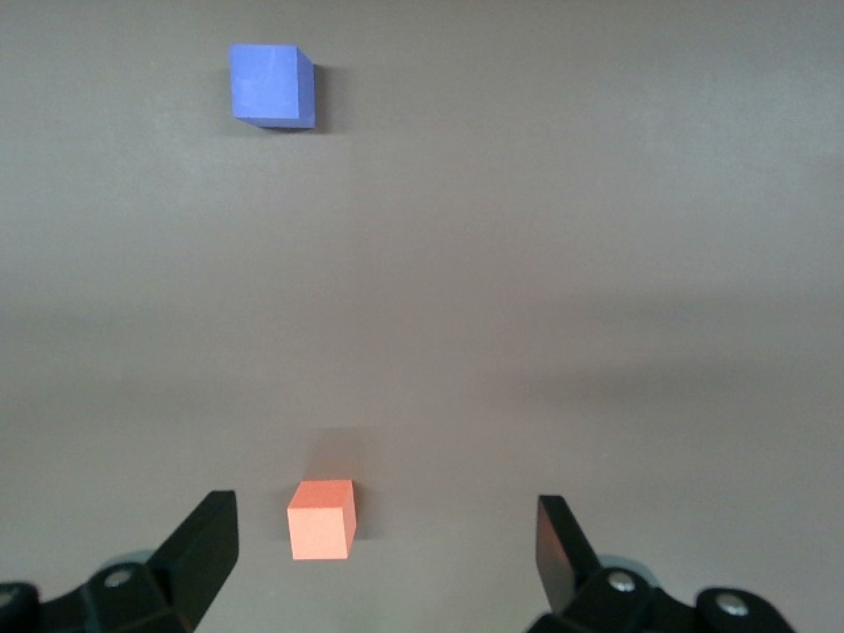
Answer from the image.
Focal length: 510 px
<question>What vertical direction in the picture is the blue block seen at (x=271, y=73) from the orange block seen at (x=321, y=511), up or down?</question>
<answer>Up.</answer>
<question>Horizontal centring check: should the blue block seen at (x=271, y=73) move left or right, with the camera held still?</question>
<answer>Right.</answer>
<question>With an aperture of 20 cm, is the gripper too narrow for the orange block seen at (x=321, y=511)?</question>
<answer>No.</answer>
